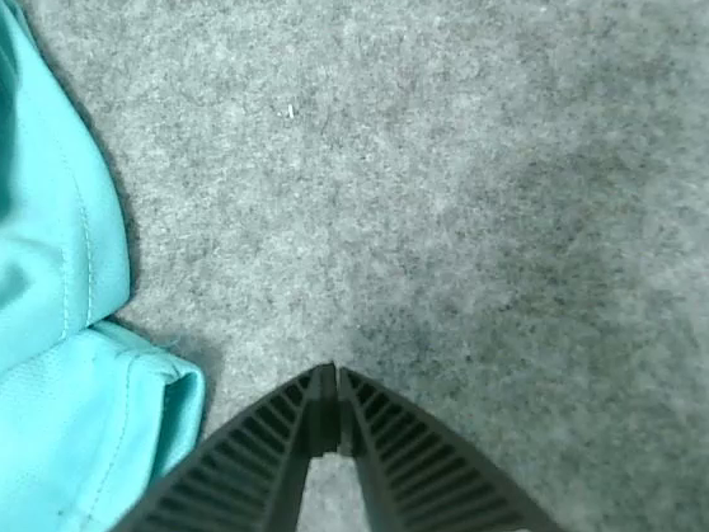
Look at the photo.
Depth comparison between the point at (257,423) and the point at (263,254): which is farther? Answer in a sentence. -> The point at (263,254) sits farther back.
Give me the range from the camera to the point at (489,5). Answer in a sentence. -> I'd say 16cm.
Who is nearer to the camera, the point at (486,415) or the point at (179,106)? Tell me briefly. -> The point at (486,415).
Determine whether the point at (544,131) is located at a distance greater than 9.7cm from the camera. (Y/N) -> Y
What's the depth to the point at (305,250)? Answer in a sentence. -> It's 15cm away.
